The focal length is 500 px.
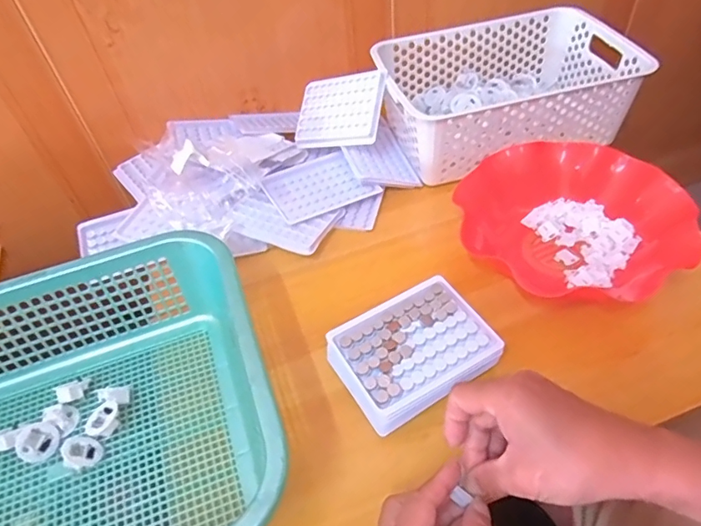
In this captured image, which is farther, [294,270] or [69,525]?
[294,270]

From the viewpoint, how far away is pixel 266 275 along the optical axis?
22.63 inches

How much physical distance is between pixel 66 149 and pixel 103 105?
8.5 centimetres

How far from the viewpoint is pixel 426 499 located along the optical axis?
33.2 centimetres

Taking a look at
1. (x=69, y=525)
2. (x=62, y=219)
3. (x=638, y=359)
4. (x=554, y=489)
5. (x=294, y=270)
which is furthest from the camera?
(x=62, y=219)

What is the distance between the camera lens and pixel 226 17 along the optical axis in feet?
2.15

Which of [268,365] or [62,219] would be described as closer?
[268,365]

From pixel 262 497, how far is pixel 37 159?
607 mm

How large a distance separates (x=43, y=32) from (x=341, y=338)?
0.51 meters

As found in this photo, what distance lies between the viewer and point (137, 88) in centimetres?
67.7

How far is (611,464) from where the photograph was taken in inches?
11.76

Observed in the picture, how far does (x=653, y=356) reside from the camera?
1.497 ft

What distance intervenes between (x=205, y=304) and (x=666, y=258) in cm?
47.4

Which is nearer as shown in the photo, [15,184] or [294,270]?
[294,270]

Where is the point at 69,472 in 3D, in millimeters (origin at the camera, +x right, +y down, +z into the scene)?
(-243, 182, 435)

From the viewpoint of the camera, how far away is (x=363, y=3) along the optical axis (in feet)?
2.31

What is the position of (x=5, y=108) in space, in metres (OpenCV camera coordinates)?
(-0.436, -0.195, 0.635)

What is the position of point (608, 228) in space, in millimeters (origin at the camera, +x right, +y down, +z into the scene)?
(288, -39, 561)

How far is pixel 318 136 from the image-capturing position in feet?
2.17

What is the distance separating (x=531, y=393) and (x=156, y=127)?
0.62 meters

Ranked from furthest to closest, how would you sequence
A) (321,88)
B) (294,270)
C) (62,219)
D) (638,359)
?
(62,219)
(321,88)
(294,270)
(638,359)

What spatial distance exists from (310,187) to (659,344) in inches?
16.36

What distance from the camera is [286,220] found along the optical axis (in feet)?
1.96
